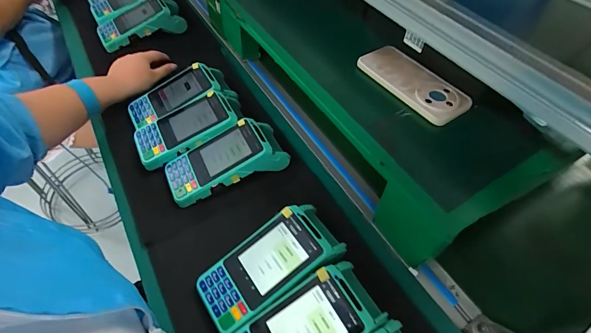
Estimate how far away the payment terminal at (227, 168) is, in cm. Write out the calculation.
Edge pixels: (167, 181), (276, 140)
True size parallel to the image plane ~ 17.0 cm
Apparent size = sqrt((276 - 167)**2 + (181 - 140)**2) = 116 px
Focal length ~ 320 px
Depth = focal length * true size / apparent size = 320 * 17.0 / 116 = 46.9 cm
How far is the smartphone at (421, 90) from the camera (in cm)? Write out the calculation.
Edge pixels: (366, 53), (459, 116)
True size parallel to the image plane ~ 16.2 cm
Apparent size = sqrt((459 - 366)**2 + (116 - 53)**2) = 112 px
Depth = focal length * true size / apparent size = 320 * 16.2 / 112 = 46.3 cm
